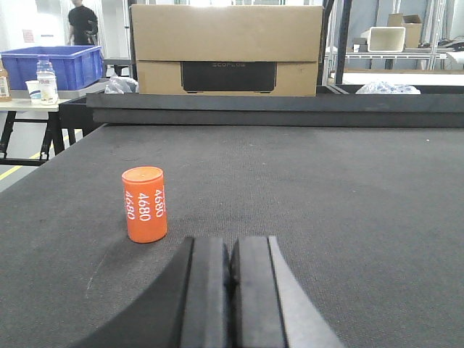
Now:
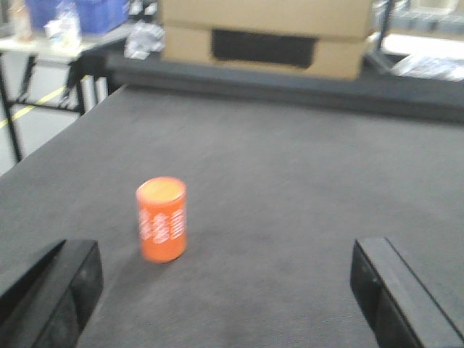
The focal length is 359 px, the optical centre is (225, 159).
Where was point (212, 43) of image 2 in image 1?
[183, 76]
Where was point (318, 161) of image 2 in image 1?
[285, 162]
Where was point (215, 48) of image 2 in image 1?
[186, 82]
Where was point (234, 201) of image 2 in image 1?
[211, 195]
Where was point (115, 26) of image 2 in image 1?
[91, 83]
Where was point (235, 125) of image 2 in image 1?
[209, 143]
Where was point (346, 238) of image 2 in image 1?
[312, 211]
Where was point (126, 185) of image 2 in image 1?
[110, 193]
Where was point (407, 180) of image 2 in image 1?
[365, 169]
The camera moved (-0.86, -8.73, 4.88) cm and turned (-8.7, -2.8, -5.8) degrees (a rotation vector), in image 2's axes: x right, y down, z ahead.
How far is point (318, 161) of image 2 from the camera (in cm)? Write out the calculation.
In image 1: (285, 162)
Lens distortion: small
Corrected for the turn = (285, 162) rotated by (8.7, 2.8, 5.8) degrees = (306, 114)
Shift in y = 114 - 161 = -47 px
Pixels from centre = 114 - 159 = -45 px
Depth = (focal length * move down - pixels from centre * move ahead) / shift = (359 * (-8.73) - (-45) * 4.88) / (-47) = (-3134.07 - (-219.6)) / (-47) = -2914.47 / (-47) = 62.0 cm
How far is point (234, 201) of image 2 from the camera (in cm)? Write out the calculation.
In image 1: (211, 195)
Lens distortion: small
Corrected for the turn = (211, 195) rotated by (8.7, 2.8, 5.8) degrees = (228, 140)
Shift in y = 140 - 201 = -61 px
Pixels from centre = 140 - 159 = -19 px
Depth = (focal length * move down - pixels from centre * move ahead) / shift = (359 * (-8.73) - (-19) * 4.88) / (-61) = (-3134.07 - (-92.72)) / (-61) = -3041.35 / (-61) = 49.9 cm
